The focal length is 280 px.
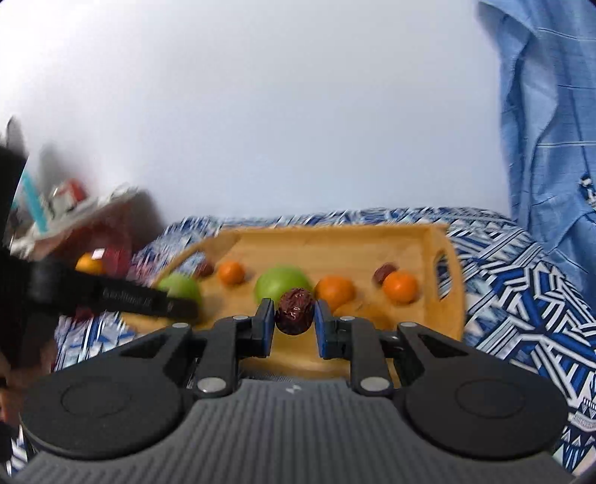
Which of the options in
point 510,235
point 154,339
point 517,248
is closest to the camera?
point 154,339

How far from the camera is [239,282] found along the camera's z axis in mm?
347

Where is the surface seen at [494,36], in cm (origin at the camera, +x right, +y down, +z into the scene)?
(40.6, -42.0, 34.6)

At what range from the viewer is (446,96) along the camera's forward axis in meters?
0.447

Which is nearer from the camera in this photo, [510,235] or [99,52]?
[510,235]

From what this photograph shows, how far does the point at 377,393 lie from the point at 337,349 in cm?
3.9

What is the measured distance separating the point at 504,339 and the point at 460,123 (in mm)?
447

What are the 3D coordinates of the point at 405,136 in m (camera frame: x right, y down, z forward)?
(0.217, -0.213, 0.509)

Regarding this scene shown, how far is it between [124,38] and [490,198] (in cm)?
102.4

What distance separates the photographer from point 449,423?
0.134 feet

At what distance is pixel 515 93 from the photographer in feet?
1.157

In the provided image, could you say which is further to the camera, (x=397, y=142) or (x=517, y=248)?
(x=397, y=142)

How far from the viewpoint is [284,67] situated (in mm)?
499

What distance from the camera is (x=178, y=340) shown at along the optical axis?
0.256 feet

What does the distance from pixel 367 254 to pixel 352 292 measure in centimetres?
11.3

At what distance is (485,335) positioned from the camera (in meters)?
0.208

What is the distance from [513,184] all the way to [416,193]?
23.3cm

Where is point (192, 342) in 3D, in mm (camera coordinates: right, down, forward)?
(-35, 34, 85)

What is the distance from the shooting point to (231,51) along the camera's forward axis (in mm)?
500

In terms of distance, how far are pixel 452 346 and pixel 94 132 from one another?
0.998m

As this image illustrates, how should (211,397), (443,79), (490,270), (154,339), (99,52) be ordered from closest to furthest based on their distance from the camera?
1. (211,397)
2. (154,339)
3. (490,270)
4. (443,79)
5. (99,52)

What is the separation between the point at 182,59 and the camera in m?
0.523

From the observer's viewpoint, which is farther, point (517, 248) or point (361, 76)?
point (361, 76)
